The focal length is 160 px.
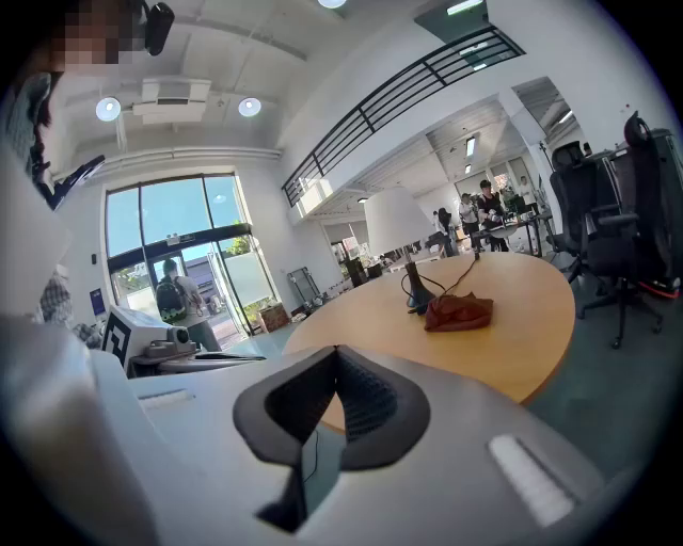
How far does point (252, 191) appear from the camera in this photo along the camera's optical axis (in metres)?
3.742

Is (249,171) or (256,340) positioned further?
(249,171)

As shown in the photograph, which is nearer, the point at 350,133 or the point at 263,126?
the point at 350,133

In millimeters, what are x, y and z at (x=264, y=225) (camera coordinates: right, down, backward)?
(-1914, -1109, -3822)

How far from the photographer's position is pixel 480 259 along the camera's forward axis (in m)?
0.568

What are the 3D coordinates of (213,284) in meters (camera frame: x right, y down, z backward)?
(-2.822, 0.346, -3.092)

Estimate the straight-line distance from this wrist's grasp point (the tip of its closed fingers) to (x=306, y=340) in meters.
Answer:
0.492

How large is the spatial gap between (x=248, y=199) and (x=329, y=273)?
303.5 cm

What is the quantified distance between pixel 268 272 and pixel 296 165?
9.641 feet

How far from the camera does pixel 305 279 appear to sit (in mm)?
4194

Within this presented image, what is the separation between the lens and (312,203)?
143.08 inches

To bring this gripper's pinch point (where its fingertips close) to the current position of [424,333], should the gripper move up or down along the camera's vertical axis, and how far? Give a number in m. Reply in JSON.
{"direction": "down", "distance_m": 0.092}

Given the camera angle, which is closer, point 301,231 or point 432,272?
point 432,272

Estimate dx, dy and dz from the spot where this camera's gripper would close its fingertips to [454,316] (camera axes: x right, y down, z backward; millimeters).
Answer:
(255, 49, -190)

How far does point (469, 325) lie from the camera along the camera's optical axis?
0.853ft

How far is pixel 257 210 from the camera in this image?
12.369 feet

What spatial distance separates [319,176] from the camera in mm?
3496

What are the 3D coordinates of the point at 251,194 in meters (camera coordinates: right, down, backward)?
(-2.304, -1.954, -3.706)

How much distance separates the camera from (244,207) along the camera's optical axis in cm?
363.0

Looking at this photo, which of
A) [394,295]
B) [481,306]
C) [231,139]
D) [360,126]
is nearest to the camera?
[481,306]

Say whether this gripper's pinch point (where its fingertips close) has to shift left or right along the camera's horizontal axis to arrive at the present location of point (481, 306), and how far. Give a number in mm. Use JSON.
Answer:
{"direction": "right", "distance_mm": 298}

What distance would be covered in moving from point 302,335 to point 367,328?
286 millimetres

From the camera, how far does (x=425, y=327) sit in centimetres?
32.8

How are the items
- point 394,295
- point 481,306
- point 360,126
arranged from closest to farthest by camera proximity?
point 481,306 < point 394,295 < point 360,126

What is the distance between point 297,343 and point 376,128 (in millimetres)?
3466

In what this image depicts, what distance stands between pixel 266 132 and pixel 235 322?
541.1cm

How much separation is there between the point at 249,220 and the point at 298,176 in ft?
5.604
